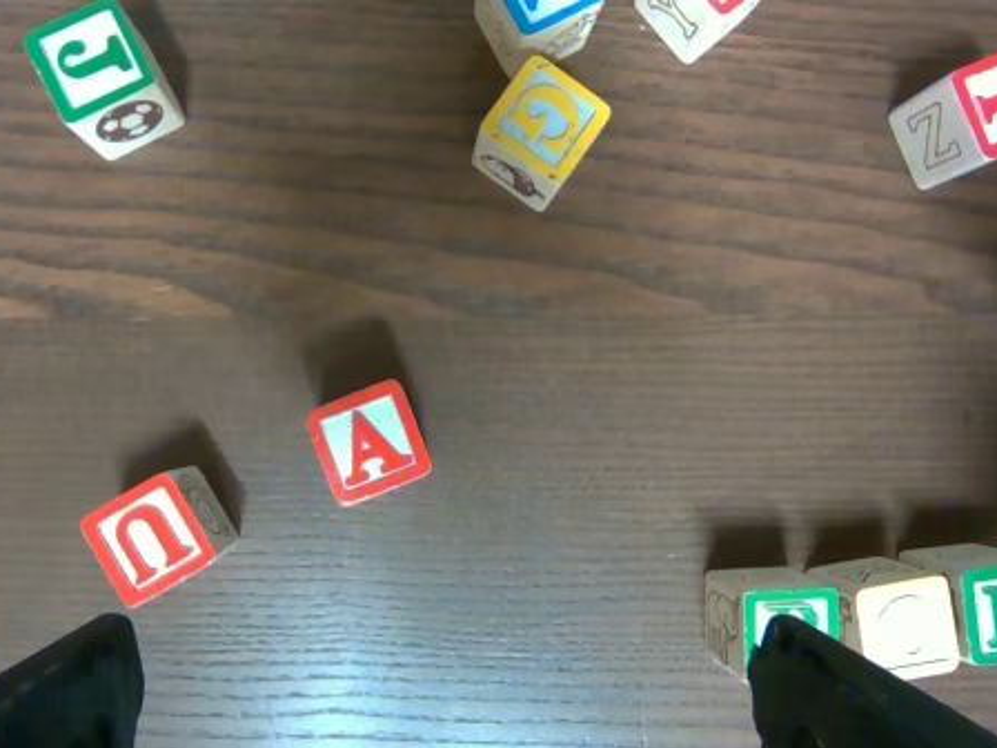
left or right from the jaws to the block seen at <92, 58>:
left
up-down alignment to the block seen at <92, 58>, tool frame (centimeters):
up 7.0
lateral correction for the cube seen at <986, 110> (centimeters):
right 17.0
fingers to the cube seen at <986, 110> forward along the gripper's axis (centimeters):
17.0
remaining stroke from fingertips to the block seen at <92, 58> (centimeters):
16.3
